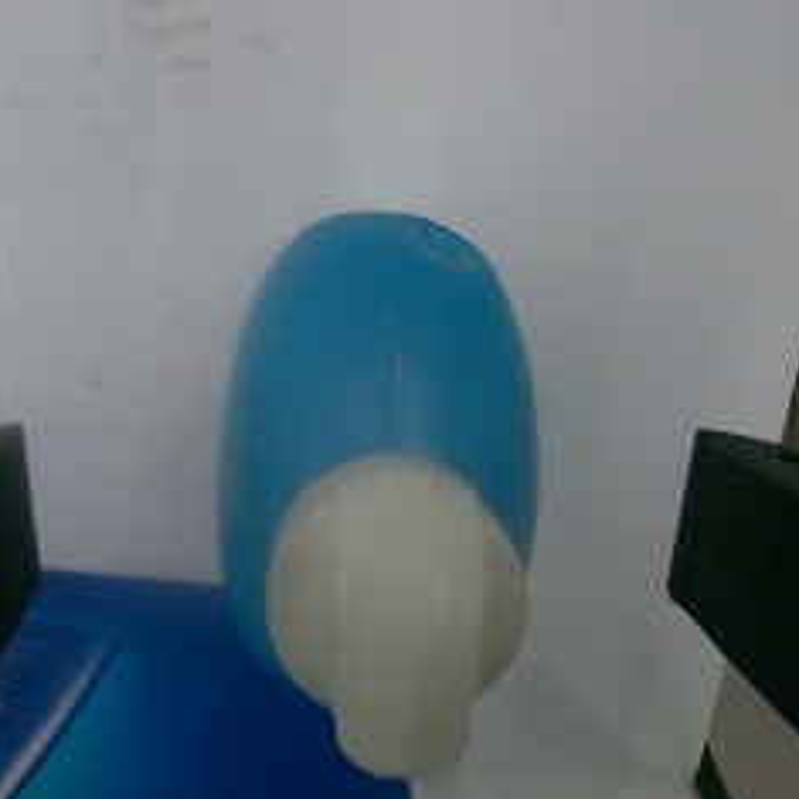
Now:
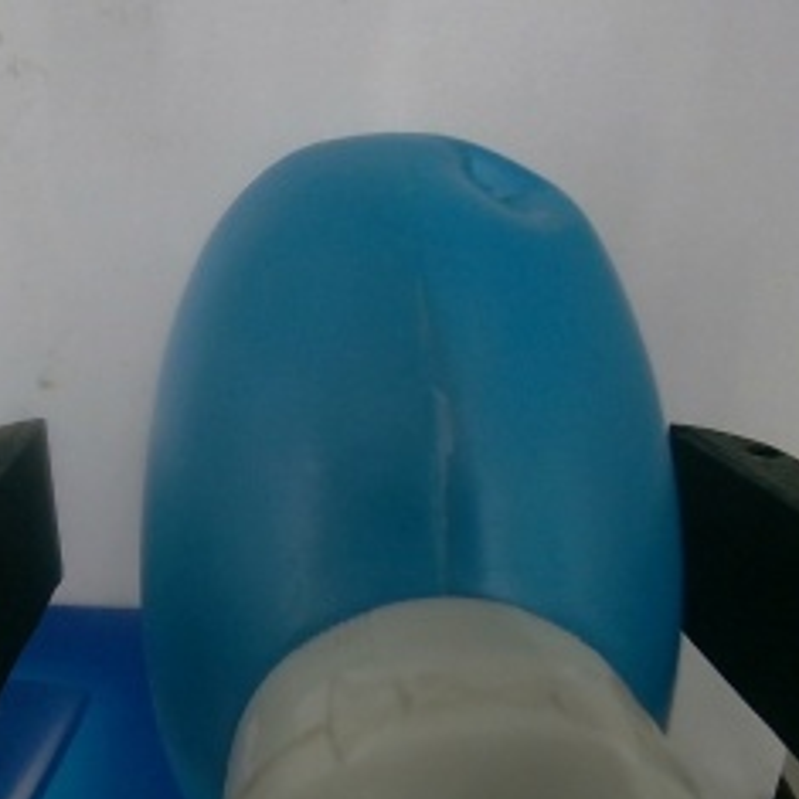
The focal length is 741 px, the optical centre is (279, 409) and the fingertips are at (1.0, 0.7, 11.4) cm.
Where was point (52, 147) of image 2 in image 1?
[121, 194]
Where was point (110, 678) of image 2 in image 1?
[137, 622]
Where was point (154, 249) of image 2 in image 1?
[198, 279]
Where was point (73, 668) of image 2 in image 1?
[102, 613]
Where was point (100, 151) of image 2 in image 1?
[160, 200]
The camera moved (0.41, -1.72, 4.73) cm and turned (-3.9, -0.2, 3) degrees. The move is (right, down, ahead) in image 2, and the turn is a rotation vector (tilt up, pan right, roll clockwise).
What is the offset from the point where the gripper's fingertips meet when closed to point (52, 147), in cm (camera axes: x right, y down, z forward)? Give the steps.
In image 1: (121, 194)
Lens distortion: small
Corrected for the turn = (121, 194) rotated by (3.9, 0.2, -3) degrees = (108, 147)
Shift in x = 108 - 52 = 56 px
Pixels from centre = 108 - 279 = -171 px
Depth = (focal length · move right - pixels from centre · move ahead) / shift = (741 · 0.41 - (-171) · 4.73) / 56 = (303.81 - (-808.83)) / 56 = 1112.64 / 56 = 19.9 cm
Right of the camera = (x - centre x) · depth / focal length = (52 - 279) · 19.9 / 741 = -6.1 cm
Down from the camera = (y - centre y) · depth / focal length = (147 - 409) · 19.9 / 741 = -7.0 cm
Offset = (right, down, depth) - fingertips = (-6.1, -7.0, 19.9) - (1.0, 0.7, 11.4) = (-7.1, -7.7, 8.5) cm
Between the fingers? no
